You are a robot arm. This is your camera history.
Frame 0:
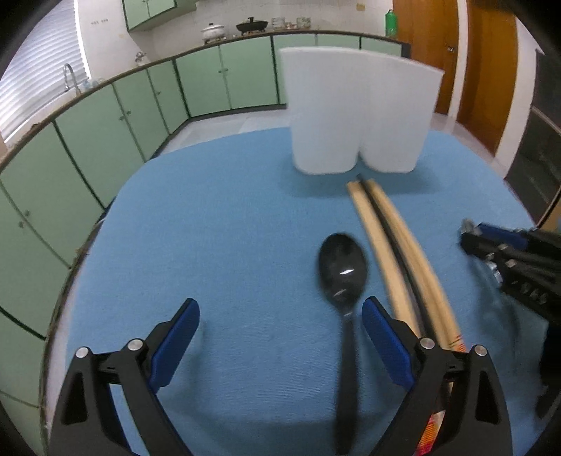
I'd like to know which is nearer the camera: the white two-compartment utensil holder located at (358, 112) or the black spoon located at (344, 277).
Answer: The black spoon.
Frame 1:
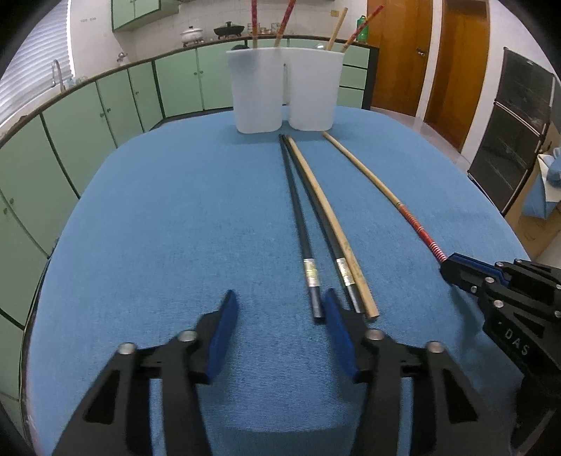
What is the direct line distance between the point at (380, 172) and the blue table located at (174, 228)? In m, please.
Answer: 0.213 m.
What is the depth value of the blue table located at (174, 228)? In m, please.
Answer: 0.159 m.
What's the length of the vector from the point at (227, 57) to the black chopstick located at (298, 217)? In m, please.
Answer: 0.214 m.
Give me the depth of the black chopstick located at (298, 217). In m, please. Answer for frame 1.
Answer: 0.161 m.
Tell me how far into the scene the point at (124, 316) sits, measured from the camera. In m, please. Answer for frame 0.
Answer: 0.127 m.
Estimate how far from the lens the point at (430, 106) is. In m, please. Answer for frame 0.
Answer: 0.130 m.
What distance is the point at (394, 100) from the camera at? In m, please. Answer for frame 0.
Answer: 0.132 m.
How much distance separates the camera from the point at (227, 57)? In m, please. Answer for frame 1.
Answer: 0.181 m.
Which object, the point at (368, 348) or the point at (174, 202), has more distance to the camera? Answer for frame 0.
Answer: The point at (174, 202).
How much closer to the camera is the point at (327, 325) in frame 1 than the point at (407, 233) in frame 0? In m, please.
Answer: 0.035 m.
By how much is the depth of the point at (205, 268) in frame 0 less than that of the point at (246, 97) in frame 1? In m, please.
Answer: 0.075 m.
